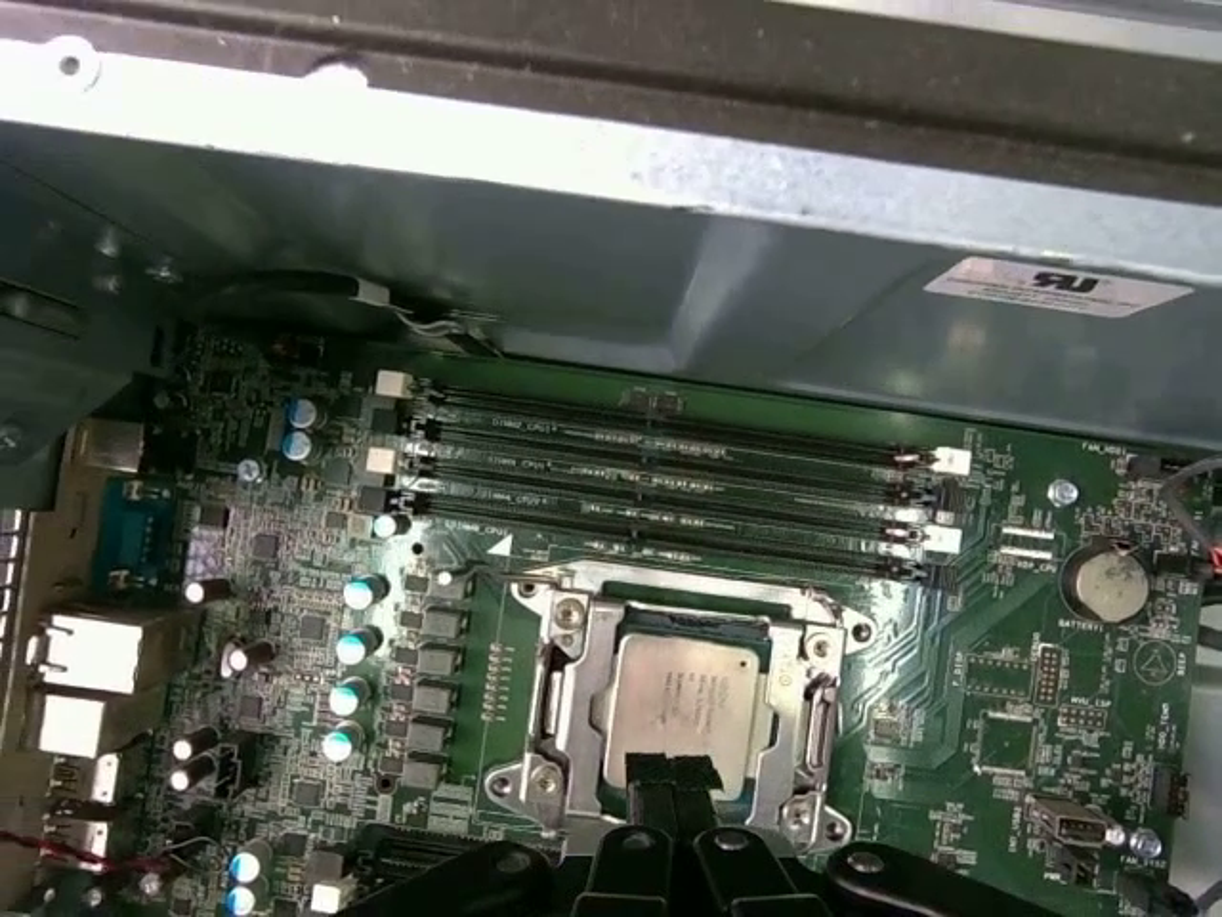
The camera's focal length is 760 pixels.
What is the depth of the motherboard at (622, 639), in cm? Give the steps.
Real size: about 28.2 cm
Opposite edges: (194, 623), (1192, 662)
Apparent size = sqrt((1192 - 194)^2 + (662 - 623)^2) = 999 px
Distance from the camera = focal length * real size / apparent size = 760 * 28.2 / 999 = 21.5 cm
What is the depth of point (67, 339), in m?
0.143
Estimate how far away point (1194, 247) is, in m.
0.065
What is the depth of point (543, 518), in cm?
21.1
